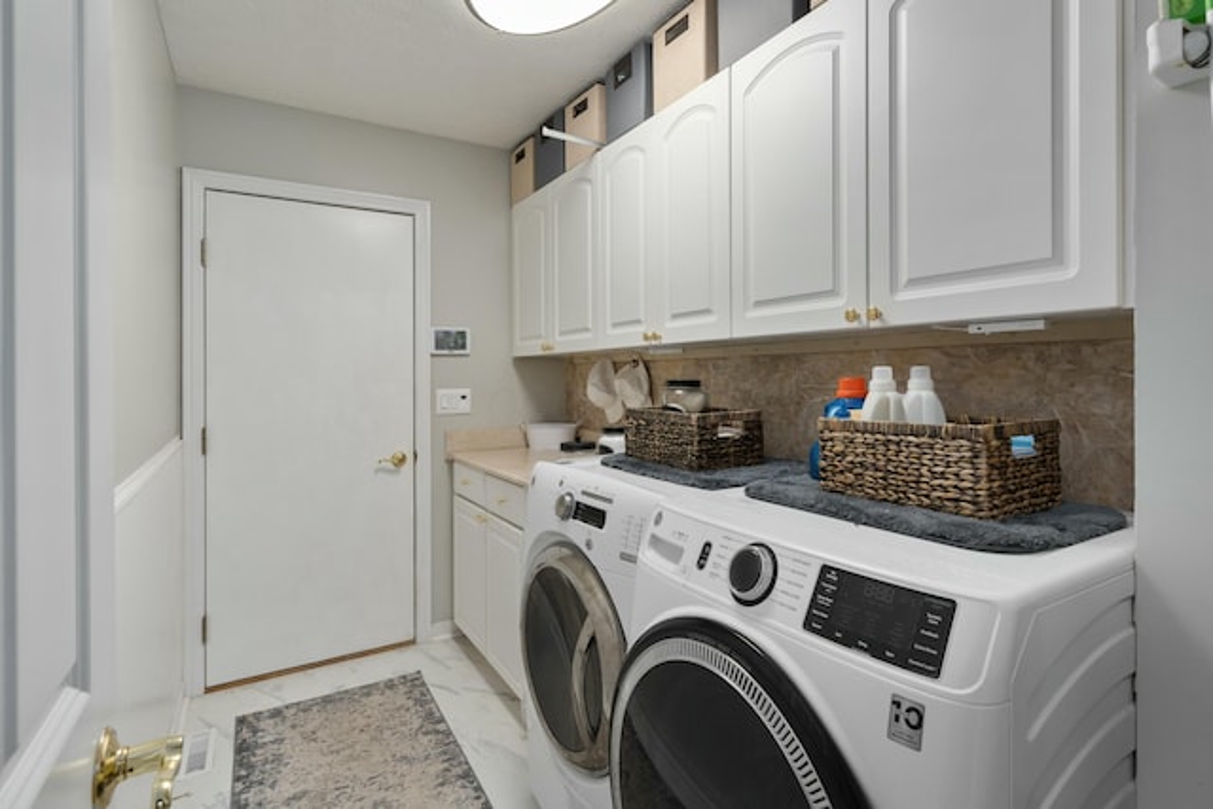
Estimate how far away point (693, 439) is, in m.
1.74
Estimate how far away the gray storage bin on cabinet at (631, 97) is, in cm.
208.2
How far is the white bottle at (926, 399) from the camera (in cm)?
119.8
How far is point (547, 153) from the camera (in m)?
2.62
